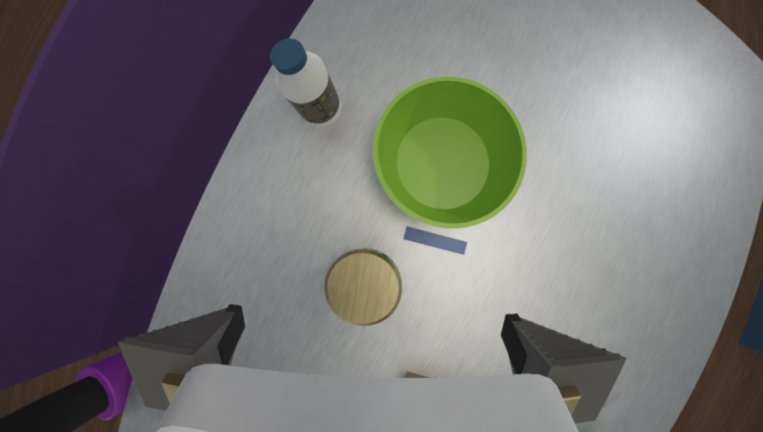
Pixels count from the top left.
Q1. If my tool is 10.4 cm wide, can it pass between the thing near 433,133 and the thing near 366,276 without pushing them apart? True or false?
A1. false

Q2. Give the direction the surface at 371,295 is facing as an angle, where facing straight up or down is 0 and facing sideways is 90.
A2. 0°

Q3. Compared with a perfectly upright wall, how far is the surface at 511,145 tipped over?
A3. 11°

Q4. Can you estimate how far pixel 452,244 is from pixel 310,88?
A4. 23.1 cm

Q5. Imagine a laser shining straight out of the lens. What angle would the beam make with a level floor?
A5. 87°

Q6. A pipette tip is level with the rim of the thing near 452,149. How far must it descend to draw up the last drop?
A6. 7.3 cm

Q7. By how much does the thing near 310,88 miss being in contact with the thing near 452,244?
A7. 15.1 cm

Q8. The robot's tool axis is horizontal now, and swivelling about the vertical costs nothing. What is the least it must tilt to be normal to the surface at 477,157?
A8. 90°

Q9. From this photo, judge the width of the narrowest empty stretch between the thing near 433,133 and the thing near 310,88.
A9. 6.0 cm

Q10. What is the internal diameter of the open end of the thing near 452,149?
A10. 14.4 cm

